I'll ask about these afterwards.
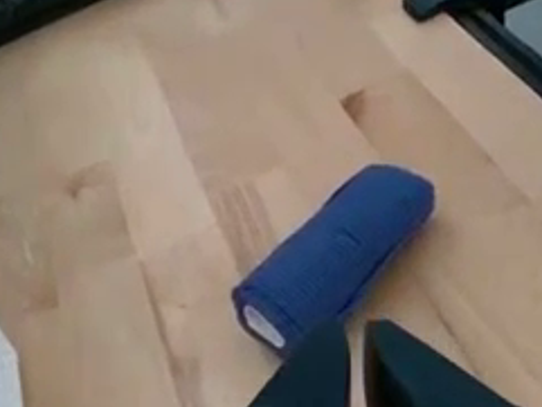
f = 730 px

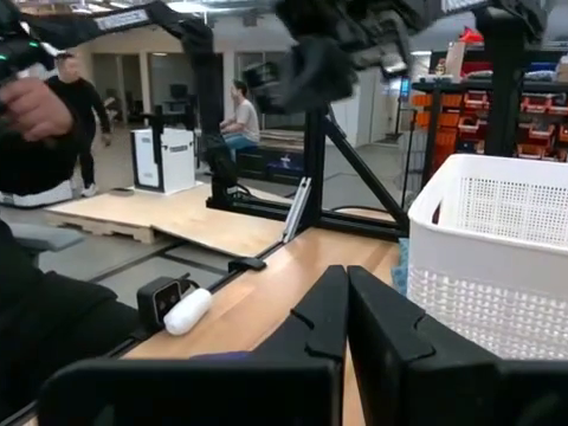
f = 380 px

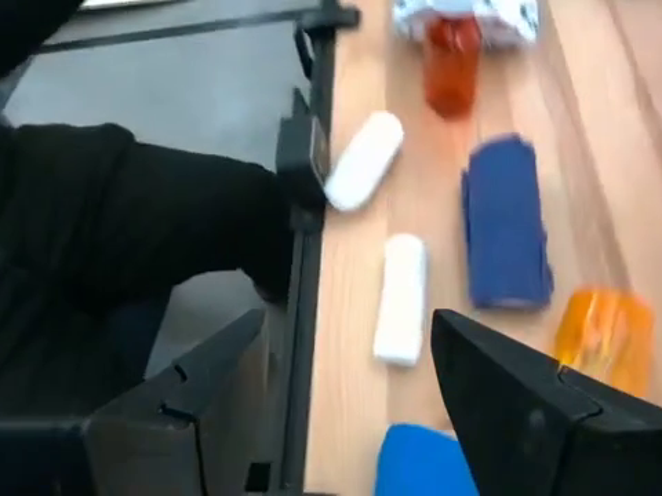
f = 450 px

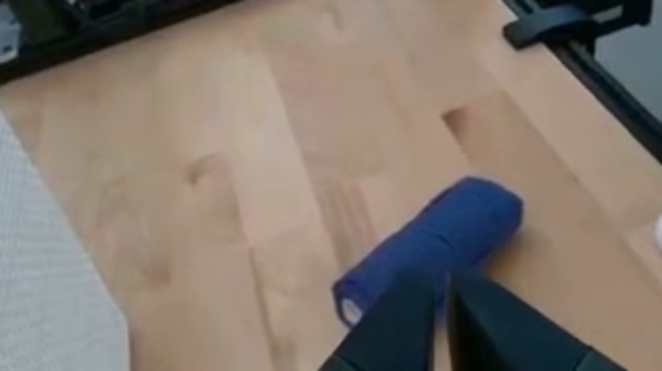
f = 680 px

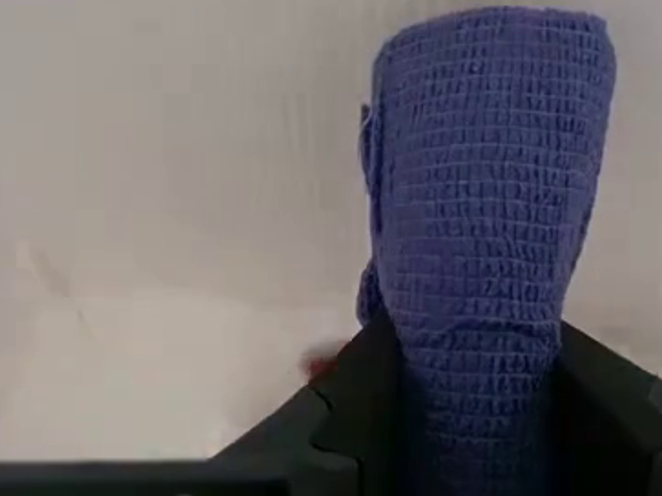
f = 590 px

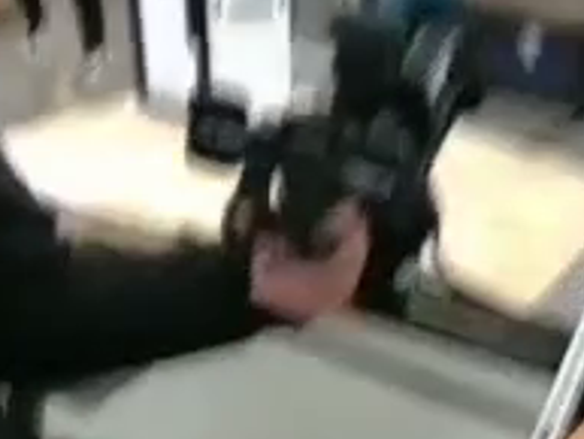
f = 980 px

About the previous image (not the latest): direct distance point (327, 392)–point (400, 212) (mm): 32
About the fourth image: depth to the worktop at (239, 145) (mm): 465
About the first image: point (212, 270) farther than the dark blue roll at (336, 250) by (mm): 56
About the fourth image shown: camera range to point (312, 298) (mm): 357
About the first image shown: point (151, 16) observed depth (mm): 558
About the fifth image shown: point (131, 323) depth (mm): 242
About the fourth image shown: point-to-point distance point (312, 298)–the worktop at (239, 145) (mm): 148
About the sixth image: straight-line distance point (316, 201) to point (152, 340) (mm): 165
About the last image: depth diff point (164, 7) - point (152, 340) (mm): 2643
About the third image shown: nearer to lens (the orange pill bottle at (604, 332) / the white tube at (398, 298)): orange pill bottle
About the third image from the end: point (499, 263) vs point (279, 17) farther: point (279, 17)
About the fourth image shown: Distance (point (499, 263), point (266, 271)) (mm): 127
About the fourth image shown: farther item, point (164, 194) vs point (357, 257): point (164, 194)
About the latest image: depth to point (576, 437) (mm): 729
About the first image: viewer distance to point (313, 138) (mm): 415
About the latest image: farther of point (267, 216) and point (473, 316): point (473, 316)
